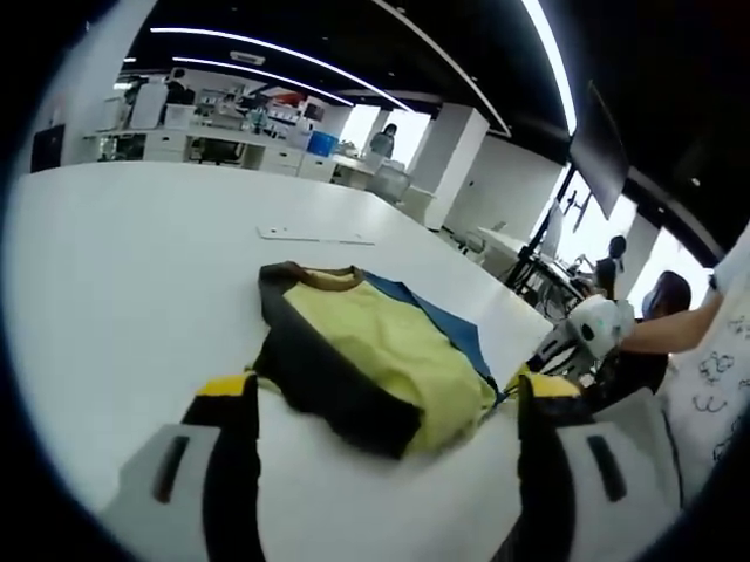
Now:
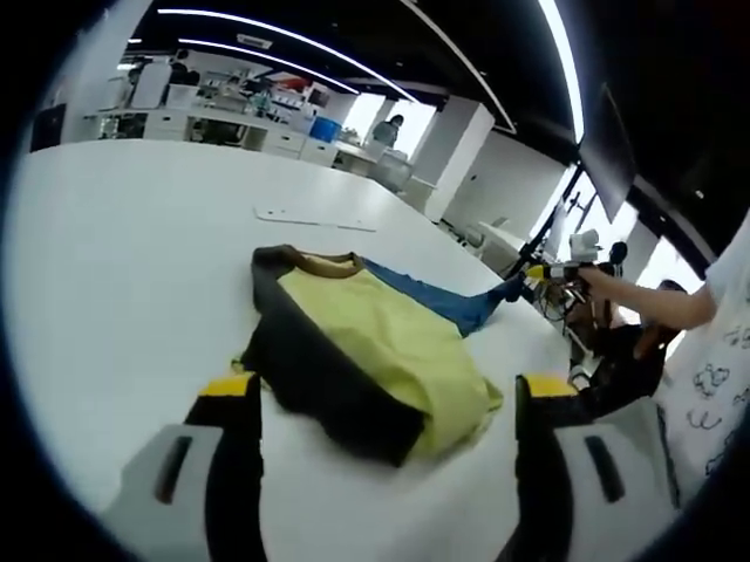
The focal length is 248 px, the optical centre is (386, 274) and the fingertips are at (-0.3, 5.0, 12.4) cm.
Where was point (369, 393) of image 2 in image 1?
[371, 395]
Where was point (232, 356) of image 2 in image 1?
[244, 364]
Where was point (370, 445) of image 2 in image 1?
[372, 441]
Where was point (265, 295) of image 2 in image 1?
[272, 309]
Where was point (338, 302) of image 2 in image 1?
[339, 313]
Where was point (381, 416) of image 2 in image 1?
[382, 415]
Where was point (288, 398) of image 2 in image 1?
[299, 401]
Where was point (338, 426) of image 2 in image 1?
[344, 425]
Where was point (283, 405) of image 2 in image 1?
[293, 407]
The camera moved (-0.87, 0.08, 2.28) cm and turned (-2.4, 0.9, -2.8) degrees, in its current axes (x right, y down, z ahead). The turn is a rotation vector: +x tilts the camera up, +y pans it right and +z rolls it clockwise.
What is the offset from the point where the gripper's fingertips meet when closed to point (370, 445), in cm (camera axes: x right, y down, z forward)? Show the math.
Same point in image 1: (372, 441)
Lens distortion: large, but it has little effect on this depth
Corrected for the turn = (372, 441) rotated by (2.4, -0.9, 2.8) degrees = (361, 426)
Shift in y = 426 − 445 = -19 px
Pixels from centre = 426 − 274 = 152 px
Depth = (focal length × move down − pixels from centre × move ahead) ÷ shift = (248 × 0.08 − 152 × 2.28) ÷ (-19) = (19.84 − 346.56) ÷ (-19) = -326.72 ÷ (-19) = 17.2 cm
Right of the camera ≈ -1.3 cm
Down from the camera ≈ 14.4 cm
From the fingertips = (right, down, depth) − fingertips = (-1.3, 14.4, 17.2) − (-0.3, 5.0, 12.4) = (-1.0, 9.4, 4.8) cm
Would the fingertips close on that exact spot? no
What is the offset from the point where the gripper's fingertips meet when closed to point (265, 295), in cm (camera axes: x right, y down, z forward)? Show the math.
Same point in image 1: (272, 309)
Lens distortion: small
Corrected for the turn = (272, 309) rotated by (2.4, -0.9, 2.8) degrees = (266, 293)
Shift in y = 293 − 295 = -2 px, too small to triangulate
Depth ≈ 23.0 cm
Right of the camera ≈ -12.3 cm
Down from the camera ≈ 2.1 cm
From the fingertips = (right, down, depth) − fingertips = (-12.3, 2.1, 23.0) − (-0.3, 5.0, 12.4) = (-12.0, -2.9, 10.6) cm
Would the fingertips close on that exact spot? no
